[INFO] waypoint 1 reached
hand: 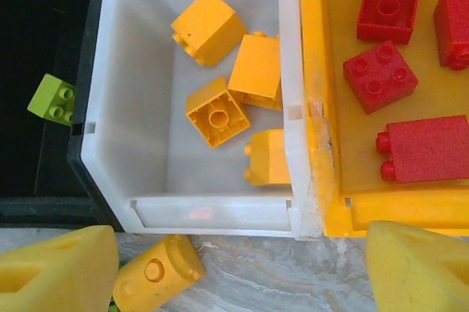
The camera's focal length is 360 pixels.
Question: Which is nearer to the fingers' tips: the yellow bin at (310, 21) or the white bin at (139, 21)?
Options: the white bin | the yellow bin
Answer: the yellow bin

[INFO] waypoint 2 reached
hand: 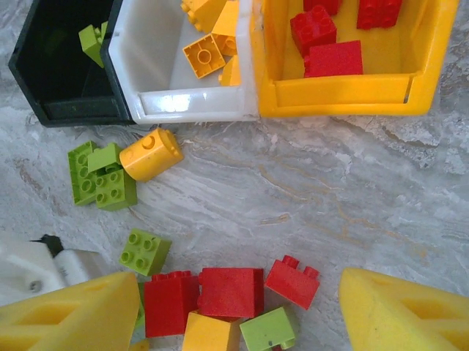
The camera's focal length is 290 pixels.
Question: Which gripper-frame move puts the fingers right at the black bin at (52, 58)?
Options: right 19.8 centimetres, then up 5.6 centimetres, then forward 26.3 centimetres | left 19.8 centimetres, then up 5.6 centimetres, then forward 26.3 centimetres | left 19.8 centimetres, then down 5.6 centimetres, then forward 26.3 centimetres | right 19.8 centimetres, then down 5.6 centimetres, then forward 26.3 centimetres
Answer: left 19.8 centimetres, then up 5.6 centimetres, then forward 26.3 centimetres

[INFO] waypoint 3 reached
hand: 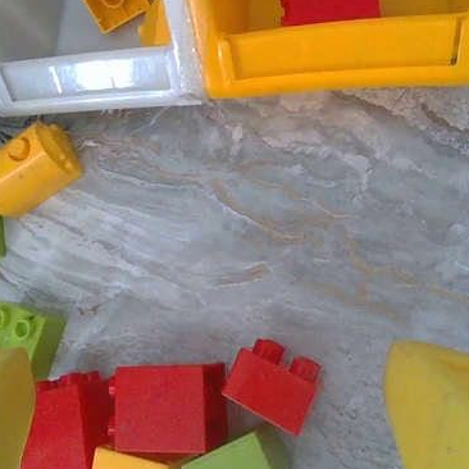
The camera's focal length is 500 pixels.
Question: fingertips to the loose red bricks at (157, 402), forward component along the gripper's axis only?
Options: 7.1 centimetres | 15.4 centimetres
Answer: 7.1 centimetres

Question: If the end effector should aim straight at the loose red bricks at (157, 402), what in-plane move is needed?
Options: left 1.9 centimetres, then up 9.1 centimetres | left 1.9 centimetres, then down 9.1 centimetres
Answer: left 1.9 centimetres, then down 9.1 centimetres

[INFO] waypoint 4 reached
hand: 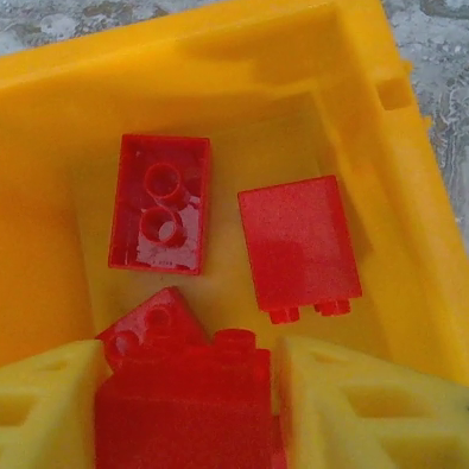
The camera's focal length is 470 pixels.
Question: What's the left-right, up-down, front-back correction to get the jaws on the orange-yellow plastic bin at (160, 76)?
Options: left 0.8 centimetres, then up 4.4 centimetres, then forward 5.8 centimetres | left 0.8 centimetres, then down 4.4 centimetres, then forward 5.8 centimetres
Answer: left 0.8 centimetres, then up 4.4 centimetres, then forward 5.8 centimetres

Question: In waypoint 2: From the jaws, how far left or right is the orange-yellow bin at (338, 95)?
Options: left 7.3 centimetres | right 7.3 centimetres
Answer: right 7.3 centimetres

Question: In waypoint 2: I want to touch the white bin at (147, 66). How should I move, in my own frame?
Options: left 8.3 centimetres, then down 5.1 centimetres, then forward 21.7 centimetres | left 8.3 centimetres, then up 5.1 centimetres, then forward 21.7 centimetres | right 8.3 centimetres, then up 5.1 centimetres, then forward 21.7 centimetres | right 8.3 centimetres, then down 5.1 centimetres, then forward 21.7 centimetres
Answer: left 8.3 centimetres, then up 5.1 centimetres, then forward 21.7 centimetres

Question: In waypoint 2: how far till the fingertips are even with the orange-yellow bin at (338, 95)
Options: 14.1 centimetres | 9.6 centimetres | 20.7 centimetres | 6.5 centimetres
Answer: 14.1 centimetres

